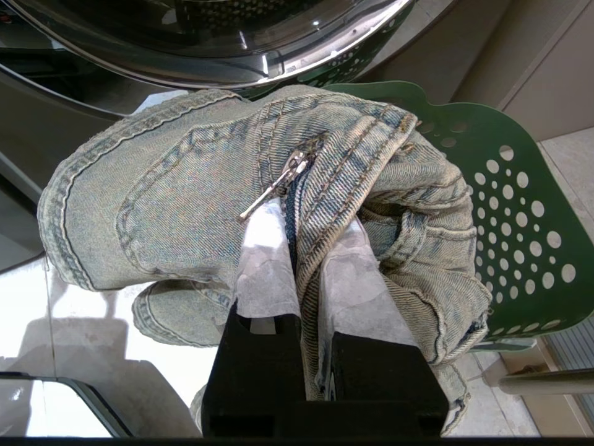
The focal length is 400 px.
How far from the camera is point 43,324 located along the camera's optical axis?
2.107 feet

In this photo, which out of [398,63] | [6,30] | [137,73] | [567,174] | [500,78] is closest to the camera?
[6,30]

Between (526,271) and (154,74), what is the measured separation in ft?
1.589

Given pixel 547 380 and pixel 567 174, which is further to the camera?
pixel 567 174

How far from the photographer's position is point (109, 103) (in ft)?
1.276

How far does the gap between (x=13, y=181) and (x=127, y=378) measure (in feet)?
1.130

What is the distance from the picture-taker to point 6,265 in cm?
64.3

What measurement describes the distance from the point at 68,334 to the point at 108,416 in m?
0.300

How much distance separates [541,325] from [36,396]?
0.527 metres

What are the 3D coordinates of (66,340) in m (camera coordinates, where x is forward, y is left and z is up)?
(0.636, 0.384, -0.195)

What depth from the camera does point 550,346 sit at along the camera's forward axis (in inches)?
22.73

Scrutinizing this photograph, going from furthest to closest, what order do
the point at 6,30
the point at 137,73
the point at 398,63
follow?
1. the point at 398,63
2. the point at 137,73
3. the point at 6,30

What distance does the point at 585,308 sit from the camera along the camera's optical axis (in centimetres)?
40.8

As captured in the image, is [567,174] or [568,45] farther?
[567,174]

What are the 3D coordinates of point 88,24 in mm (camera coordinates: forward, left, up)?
(319, 174, 165)

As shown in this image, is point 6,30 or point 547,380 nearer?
point 6,30

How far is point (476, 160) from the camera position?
547mm

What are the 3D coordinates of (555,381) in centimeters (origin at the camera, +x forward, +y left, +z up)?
(48.1, -29.8, -18.3)

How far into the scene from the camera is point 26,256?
651mm

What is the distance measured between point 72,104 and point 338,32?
27.8 cm

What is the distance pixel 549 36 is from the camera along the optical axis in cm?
52.8

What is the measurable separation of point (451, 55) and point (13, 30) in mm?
475

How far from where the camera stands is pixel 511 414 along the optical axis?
25.41 inches
